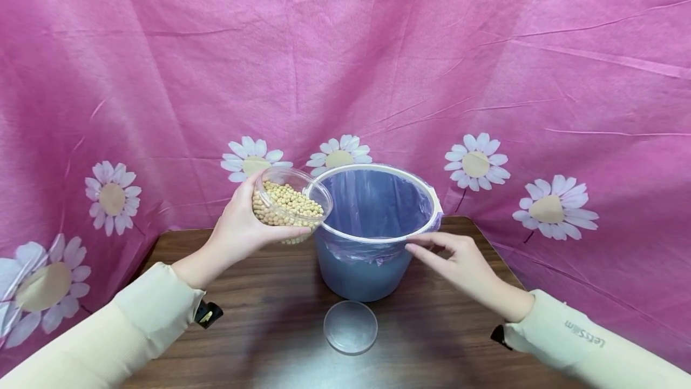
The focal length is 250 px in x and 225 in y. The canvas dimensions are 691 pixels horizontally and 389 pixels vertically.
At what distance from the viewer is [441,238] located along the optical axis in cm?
34.1

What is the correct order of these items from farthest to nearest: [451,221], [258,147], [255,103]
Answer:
[451,221] → [258,147] → [255,103]

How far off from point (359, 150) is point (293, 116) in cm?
21.1

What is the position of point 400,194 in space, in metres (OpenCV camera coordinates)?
(0.146, -0.002, 0.599)

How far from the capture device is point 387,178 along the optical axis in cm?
60.1

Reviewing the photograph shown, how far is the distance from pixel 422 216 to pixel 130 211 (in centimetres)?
69.2

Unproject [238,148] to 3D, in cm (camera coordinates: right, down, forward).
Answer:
(-25.2, -12.7, 61.7)

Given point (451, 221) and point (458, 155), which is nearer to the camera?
point (458, 155)

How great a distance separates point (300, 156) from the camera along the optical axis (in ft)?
2.118

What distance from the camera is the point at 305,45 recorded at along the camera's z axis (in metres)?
0.476

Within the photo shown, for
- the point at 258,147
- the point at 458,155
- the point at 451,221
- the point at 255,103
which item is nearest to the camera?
the point at 255,103

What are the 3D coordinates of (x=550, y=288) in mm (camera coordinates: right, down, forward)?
(523, 256, 616)

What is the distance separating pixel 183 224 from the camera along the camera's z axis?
769 millimetres

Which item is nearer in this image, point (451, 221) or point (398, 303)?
point (398, 303)

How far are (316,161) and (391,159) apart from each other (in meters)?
0.211

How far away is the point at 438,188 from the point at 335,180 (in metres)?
0.394

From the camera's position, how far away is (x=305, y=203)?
1.317 feet

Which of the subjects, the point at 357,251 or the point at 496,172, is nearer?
the point at 357,251

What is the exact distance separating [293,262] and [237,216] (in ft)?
1.358

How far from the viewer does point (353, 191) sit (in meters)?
0.598

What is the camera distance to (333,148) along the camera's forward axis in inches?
26.62

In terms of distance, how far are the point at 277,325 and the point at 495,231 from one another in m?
0.683

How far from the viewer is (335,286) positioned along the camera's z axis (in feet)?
1.931
